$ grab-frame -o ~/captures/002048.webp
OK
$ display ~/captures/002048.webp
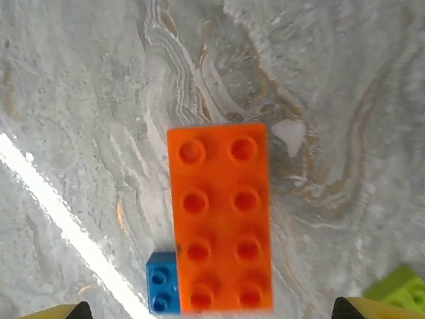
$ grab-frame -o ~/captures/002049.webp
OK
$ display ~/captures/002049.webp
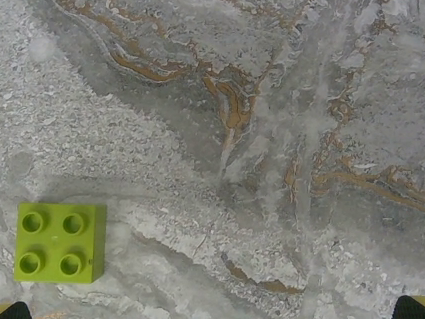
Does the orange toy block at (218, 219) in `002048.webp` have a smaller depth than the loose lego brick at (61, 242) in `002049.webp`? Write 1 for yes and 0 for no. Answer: 1
